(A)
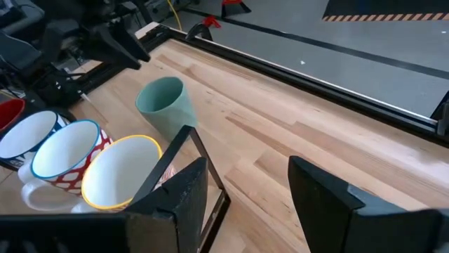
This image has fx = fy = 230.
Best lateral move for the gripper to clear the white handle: right.
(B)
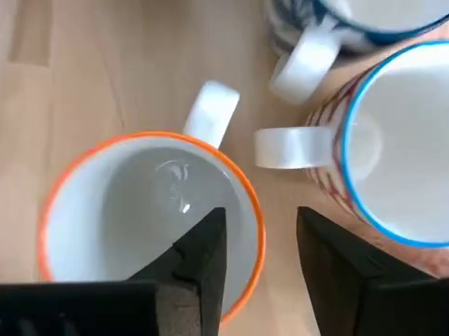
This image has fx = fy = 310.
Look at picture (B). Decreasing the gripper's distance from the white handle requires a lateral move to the right.
